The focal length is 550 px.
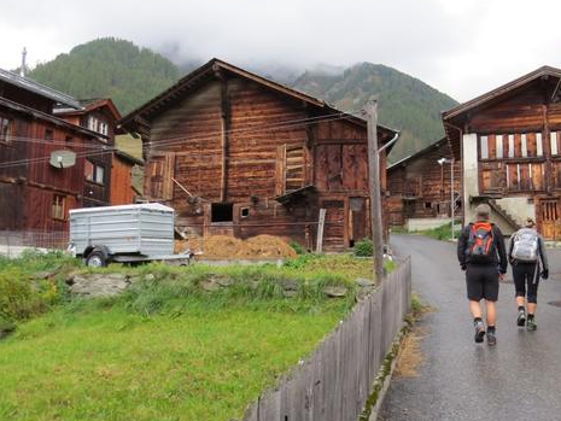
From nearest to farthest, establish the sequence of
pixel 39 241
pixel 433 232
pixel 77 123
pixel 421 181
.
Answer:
pixel 39 241 → pixel 77 123 → pixel 433 232 → pixel 421 181

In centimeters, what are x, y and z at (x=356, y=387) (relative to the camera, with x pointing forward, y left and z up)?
(476, -67, -155)

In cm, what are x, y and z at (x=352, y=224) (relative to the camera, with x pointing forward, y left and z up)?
(2393, -318, -64)

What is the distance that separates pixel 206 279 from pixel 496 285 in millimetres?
7201

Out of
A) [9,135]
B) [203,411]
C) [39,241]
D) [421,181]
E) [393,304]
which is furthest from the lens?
[421,181]

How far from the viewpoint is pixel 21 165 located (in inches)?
1035

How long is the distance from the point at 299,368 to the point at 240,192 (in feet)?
73.1

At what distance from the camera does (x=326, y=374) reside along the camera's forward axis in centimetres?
358

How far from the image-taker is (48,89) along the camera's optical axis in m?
30.4

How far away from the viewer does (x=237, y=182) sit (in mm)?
25270

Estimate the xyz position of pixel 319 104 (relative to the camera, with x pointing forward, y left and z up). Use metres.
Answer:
(23.83, -1.69, 4.63)

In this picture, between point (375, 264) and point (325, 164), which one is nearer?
point (375, 264)

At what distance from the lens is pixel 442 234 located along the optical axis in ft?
123

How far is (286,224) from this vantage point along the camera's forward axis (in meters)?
24.3

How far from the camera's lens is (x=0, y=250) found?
63.3ft

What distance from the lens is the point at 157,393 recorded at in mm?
6564

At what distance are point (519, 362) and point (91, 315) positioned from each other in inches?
393

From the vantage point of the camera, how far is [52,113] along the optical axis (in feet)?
102

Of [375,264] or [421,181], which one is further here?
[421,181]

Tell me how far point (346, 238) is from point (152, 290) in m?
12.1

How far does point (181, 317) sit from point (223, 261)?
23.1 ft

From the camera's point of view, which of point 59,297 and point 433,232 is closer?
point 59,297

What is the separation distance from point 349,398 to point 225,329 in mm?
6280
